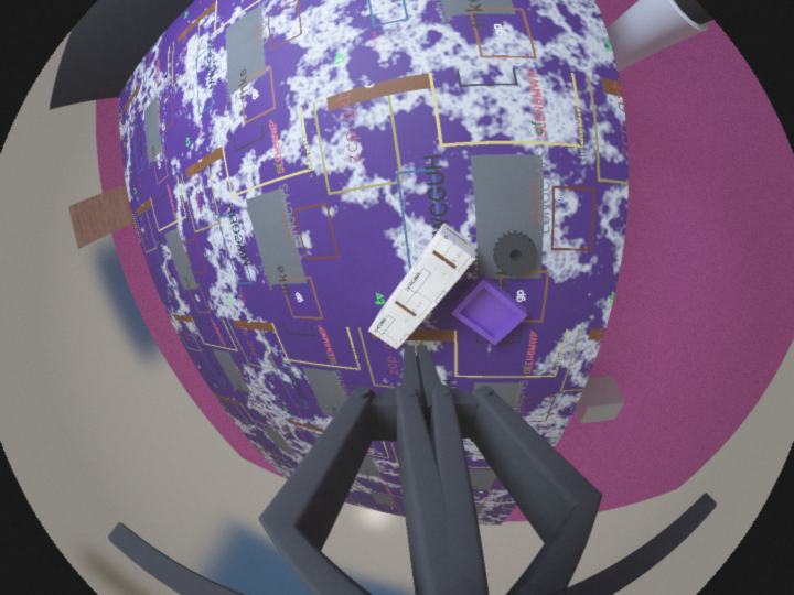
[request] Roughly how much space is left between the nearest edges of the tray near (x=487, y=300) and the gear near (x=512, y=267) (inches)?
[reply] roughly 0.8 in
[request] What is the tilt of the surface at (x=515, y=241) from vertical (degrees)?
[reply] roughly 89 deg
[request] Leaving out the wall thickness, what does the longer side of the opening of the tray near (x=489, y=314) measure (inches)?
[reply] roughly 2.4 in
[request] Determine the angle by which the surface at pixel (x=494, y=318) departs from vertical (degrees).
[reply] roughly 90 deg
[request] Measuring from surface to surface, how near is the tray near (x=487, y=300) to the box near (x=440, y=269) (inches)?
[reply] roughly 1.2 in
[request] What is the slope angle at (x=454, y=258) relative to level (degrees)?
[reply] roughly 0 deg
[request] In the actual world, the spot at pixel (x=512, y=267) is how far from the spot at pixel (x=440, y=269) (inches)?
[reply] roughly 3.6 in
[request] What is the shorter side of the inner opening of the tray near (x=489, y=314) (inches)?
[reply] roughly 1.8 in
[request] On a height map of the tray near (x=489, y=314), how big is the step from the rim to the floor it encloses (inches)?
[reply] roughly 0.4 in
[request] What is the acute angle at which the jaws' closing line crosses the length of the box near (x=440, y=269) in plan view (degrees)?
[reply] roughly 59 deg
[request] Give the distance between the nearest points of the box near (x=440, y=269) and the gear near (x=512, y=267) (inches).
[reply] roughly 0.9 in
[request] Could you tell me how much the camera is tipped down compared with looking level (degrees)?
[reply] roughly 58 deg
